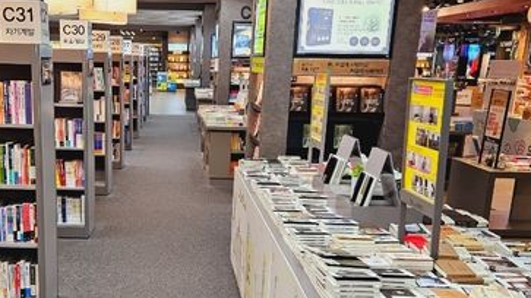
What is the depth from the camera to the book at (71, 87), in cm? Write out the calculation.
Opposite edges: (71, 71), (71, 104)
Physical size across the view ≈ 33.5 cm
Apparent size = 104 − 71 = 33 px
Focal length ≈ 660 px
Depth = focal length × physical size ÷ apparent size = 660 × 33.5 ÷ 33 = 670.0 cm
